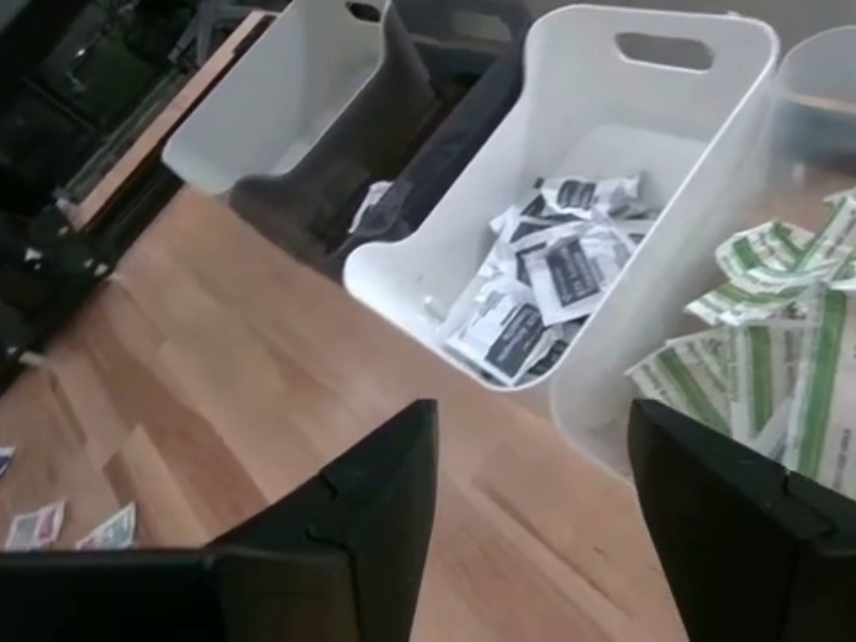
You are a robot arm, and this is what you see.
Q: Reading the photo left to right like a line of English text, do you come to the white bin @ <612, 116> before or after the photo's centre?
1. after 2. before
A: 1.
Q: Where would you grab the green-striped packet @ <680, 375>, its right or left side, to pull it out toward the nearest side edge of the image?
1. left 2. right
A: 2.
